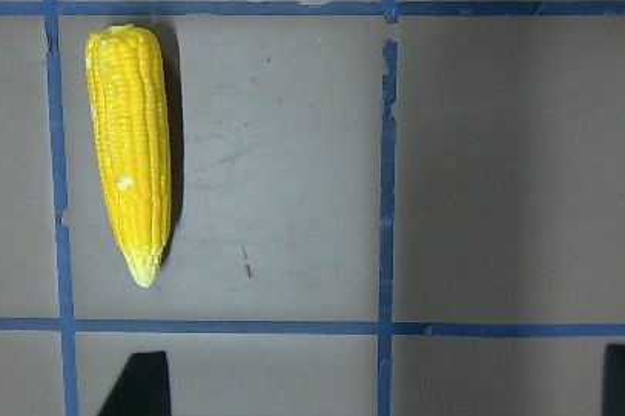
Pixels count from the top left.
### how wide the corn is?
4.9 centimeters

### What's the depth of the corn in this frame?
46.5 centimeters

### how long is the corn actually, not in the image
18.8 centimeters

